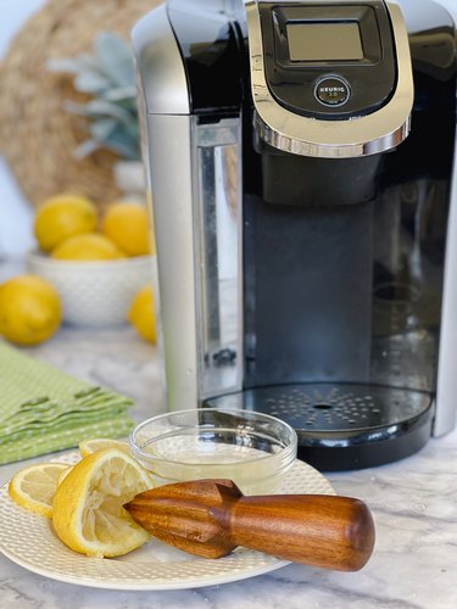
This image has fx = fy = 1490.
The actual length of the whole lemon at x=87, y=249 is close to sixty-three millimetres.
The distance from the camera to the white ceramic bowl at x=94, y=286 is one thousand four hundred twenty-one millimetres.
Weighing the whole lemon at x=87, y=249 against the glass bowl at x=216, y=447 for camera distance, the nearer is the glass bowl.
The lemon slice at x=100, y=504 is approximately sixty-six millimetres in width.
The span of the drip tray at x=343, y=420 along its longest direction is one hundred seventy-one millimetres.
